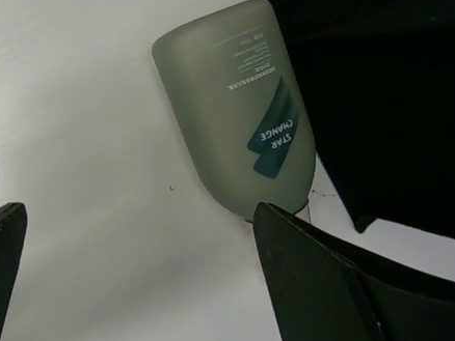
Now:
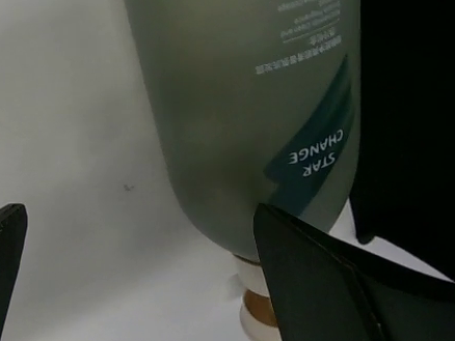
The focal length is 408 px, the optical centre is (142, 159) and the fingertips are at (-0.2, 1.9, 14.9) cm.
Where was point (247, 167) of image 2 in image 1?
[236, 146]
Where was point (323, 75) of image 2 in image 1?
[269, 87]
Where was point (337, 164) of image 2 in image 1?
[293, 141]
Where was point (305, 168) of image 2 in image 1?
[272, 143]
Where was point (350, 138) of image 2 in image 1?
[300, 125]
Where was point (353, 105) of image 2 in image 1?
[296, 105]
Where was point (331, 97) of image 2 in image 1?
[278, 100]
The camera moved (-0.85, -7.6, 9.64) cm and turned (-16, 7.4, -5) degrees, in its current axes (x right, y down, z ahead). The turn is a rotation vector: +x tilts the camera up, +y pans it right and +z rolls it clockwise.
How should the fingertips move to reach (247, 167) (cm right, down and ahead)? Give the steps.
Match in image 1: (236, 146)
Lens distortion: small
Without the rotation = (236, 146) rotated by (16, -7.4, 5) degrees = (190, 36)
Parallax in y = 36 − 167 = -131 px
Pixels from centre = 36 − 159 = -123 px
Depth = (focal length × move down − pixels from centre × move ahead) ÷ parallax = (408 × (-7.6) − (-123) × 9.64) ÷ (-131) = (-3100.8 − (-1185.72)) ÷ (-131) = -1915.08 ÷ (-131) = 14.6 cm
Right of the camera = (x − centre x) × depth ÷ focal length = (247 − 142) × 14.6 ÷ 408 = 3.8 cm
Down from the camera = (y − centre y) × depth ÷ focal length = (167 − 159) × 14.6 ÷ 408 = 0.3 cm
From the fingertips = (right, down, depth) − fingertips = (3.8, 0.3, 14.6) − (-0.2, 1.9, 14.9) = (4.0, -1.6, -0.3) cm
Between the fingers? maybe
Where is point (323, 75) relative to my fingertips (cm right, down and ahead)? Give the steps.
Match in image 1: (269, 87)
Lens distortion: small
Without the rotation = (269, 87) rotated by (16, -7.4, 5) degrees = (233, -25)
Parallax in y = -25 − 75 = -100 px
Pixels from centre = -25 − 159 = -184 px
Depth = (focal length × move down − pixels from centre × move ahead) ÷ parallax = (408 × (-7.6) − (-184) × 9.64) ÷ (-100) = (-3100.8 − (-1773.76)) ÷ (-100) = -1327.04 ÷ (-100) = 13.3 cm
Right of the camera = (x − centre x) × depth ÷ focal length = (323 − 142) × 13.3 ÷ 408 = 5.9 cm
Down from the camera = (y − centre y) × depth ÷ focal length = (75 − 159) × 13.3 ÷ 408 = -2.7 cm
From the fingertips = (right, down, depth) − fingertips = (5.9, -2.7, 13.3) − (-0.2, 1.9, 14.9) = (6.1, -4.6, -1.6) cm
Between the fingers? no
